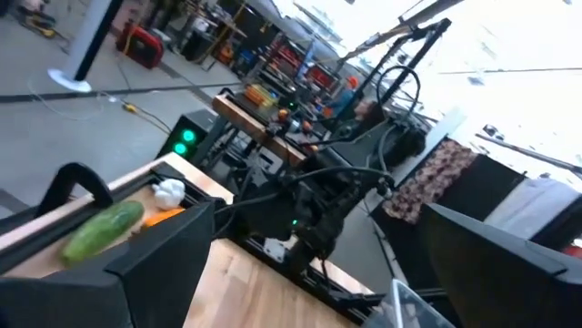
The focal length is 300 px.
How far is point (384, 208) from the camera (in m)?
4.506
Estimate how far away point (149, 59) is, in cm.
387.3
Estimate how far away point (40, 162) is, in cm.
159.7
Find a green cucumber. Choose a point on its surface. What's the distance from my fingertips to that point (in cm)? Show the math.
Where the fingertips would meet: at (320, 218), depth ≈ 11.0 cm
Green cucumber: at (115, 219), depth ≈ 43.6 cm
Ahead = object depth − fingertip depth = 43.6 − 11.0 = 32.6 cm
Right of the fingertips ≈ -27.4 cm
Down from the fingertips ≈ 5.9 cm
Straight-line distance = √(ahead² + right² + down²) = √(32.6² + (-27.4)² + 5.9²) = 43.0 cm
